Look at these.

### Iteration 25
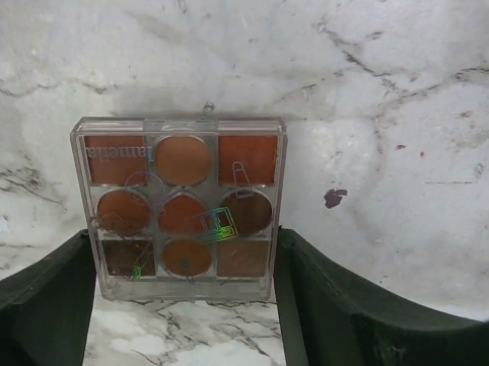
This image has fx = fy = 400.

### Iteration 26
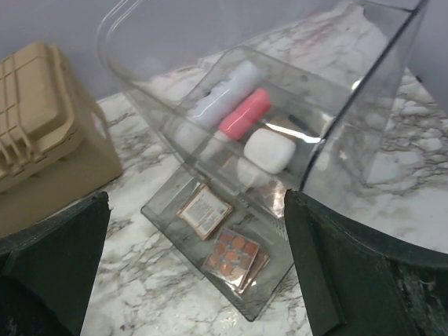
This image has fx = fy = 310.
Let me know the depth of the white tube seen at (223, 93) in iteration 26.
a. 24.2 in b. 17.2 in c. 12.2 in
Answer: b
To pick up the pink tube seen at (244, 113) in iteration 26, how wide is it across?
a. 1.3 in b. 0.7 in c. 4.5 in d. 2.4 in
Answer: a
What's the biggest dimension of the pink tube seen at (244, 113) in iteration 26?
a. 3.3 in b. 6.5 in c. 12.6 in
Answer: a
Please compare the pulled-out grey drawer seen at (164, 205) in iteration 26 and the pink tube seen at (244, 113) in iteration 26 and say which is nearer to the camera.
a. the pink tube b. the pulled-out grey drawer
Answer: a
